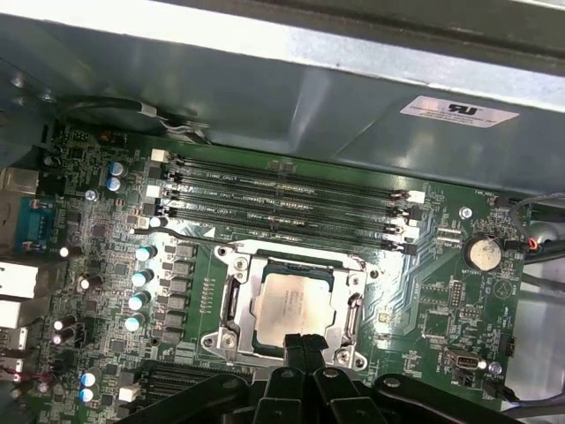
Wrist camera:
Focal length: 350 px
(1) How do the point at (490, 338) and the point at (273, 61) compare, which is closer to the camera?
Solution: the point at (273, 61)
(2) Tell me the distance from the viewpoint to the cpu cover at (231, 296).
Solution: about 8.2 in
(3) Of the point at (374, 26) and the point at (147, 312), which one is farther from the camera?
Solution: the point at (147, 312)
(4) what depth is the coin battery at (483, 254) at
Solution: about 8.4 in
